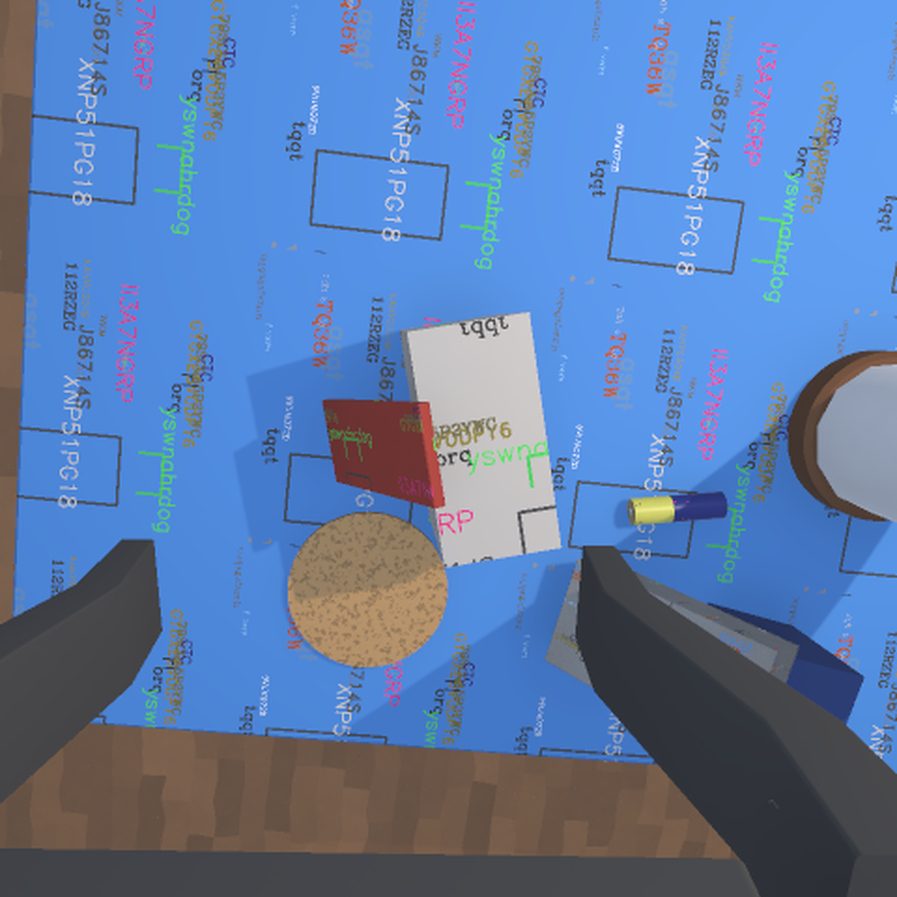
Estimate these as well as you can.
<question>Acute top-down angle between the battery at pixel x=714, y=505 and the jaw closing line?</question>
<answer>5 degrees</answer>
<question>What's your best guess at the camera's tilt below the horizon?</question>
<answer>80 degrees</answer>
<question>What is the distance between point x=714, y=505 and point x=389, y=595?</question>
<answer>0.18 meters</answer>
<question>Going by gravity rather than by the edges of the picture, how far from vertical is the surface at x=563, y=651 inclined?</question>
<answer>43 degrees</answer>
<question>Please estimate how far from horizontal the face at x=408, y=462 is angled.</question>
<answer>65 degrees</answer>
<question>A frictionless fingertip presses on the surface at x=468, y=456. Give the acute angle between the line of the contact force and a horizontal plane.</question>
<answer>90 degrees</answer>
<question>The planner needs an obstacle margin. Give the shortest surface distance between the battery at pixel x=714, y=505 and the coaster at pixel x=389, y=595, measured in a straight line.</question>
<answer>0.10 meters</answer>
